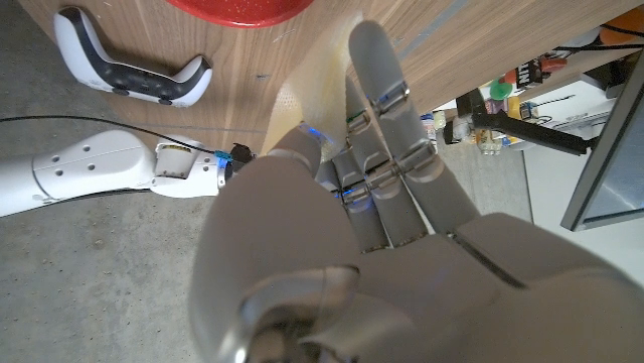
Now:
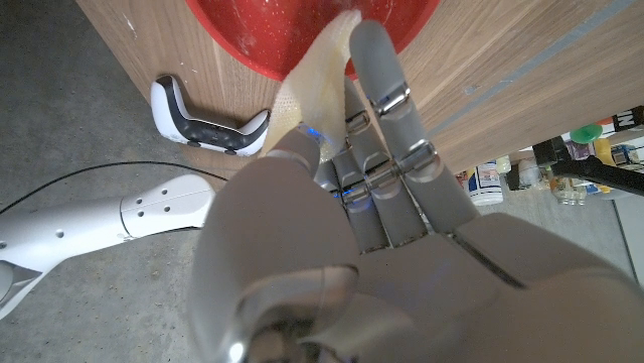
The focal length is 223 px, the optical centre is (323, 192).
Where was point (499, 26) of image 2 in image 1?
out of view
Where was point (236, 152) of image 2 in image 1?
[172, 102]
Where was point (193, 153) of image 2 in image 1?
[121, 103]
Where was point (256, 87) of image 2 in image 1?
[185, 28]
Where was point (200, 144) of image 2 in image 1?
[129, 92]
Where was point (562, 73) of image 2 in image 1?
[466, 29]
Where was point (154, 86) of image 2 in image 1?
[58, 19]
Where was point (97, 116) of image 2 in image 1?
out of view
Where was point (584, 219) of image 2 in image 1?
[500, 167]
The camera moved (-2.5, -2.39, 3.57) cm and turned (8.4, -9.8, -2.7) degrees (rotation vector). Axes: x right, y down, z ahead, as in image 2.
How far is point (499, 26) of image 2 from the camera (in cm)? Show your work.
In image 1: out of view, so can't triangulate
Estimated depth ≈ 22.0 cm
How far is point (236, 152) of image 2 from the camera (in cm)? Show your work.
In image 1: (172, 102)
Lens distortion: small, but non-square pixels can throw off triangulation
Estimated depth ≈ 36.2 cm
